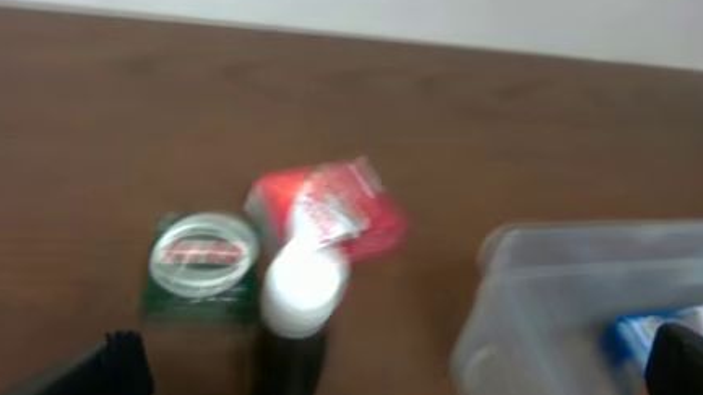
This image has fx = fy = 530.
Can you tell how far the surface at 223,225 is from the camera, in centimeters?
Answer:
around 33.5 centimetres
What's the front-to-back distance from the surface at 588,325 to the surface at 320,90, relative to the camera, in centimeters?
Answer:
around 16.8 centimetres
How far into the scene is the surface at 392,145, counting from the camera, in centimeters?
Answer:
around 47.3 centimetres
